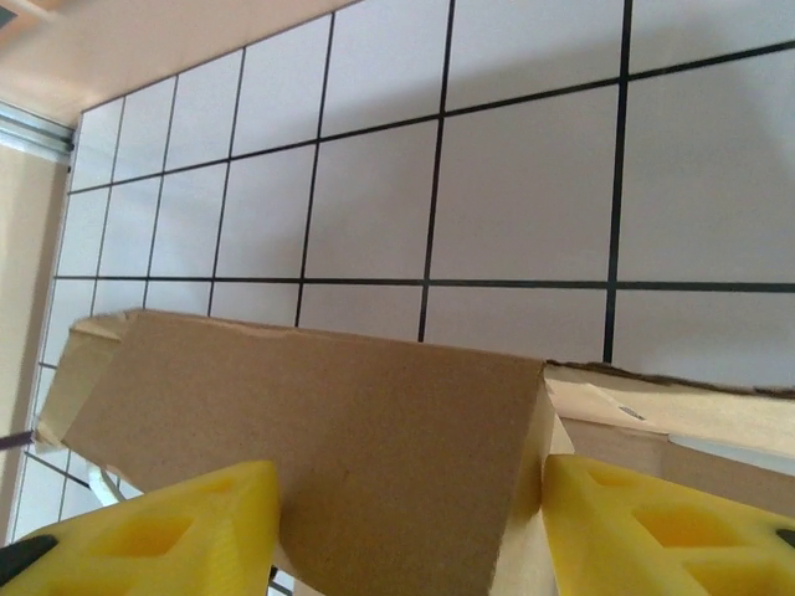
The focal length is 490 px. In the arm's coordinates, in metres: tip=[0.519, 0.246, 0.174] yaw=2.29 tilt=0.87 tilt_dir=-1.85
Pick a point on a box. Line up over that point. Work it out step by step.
Box: pixel (406, 447)
Spot straight below the gripper: (408, 484)
Gap right in the image: about 0.003 m
Gap up in the image: about 0.007 m
Image right, in the arm's axes = (cos(yaw), sin(yaw)) = (cos(2.29), sin(2.29)) = (-0.659, 0.752)
Image up, in the arm's axes = (-sin(yaw), cos(yaw)) = (-0.752, -0.659)
Move = gap right * image right + gap up * image up = 0.003 * (-0.659, 0.752) + 0.007 * (-0.752, -0.659) = (-0.007, -0.002) m
New position = tip + move = (0.519, 0.246) + (-0.007, -0.002) = (0.512, 0.244) m
Distance to move = sqrt((-0.007)^2 + (-0.002)^2) = 0.007 m
Lined up before the move (within 0.02 m)? 0.007 < 0.02, so yes
